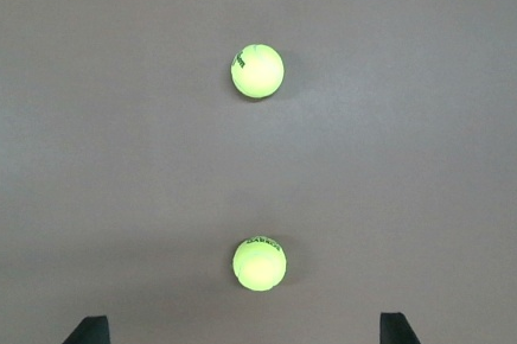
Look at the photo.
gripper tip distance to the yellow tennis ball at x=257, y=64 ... 0.435 metres
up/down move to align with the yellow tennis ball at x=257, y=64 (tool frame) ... up 0.123 metres
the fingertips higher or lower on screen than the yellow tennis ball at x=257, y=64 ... lower
